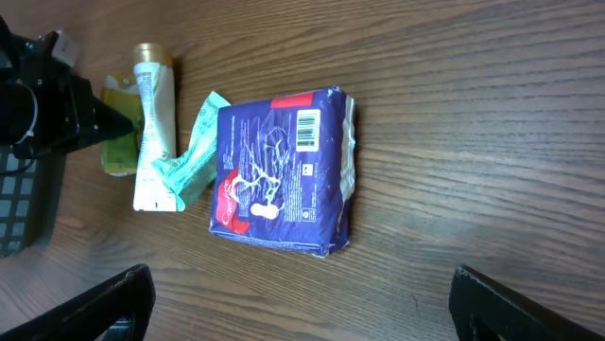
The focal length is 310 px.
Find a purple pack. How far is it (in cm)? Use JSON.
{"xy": [285, 185], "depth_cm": 24.3}
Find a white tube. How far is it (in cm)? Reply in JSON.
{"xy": [154, 197], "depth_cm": 35.9}
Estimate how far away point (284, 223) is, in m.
0.241
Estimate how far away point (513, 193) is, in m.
0.219
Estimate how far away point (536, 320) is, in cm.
6.1
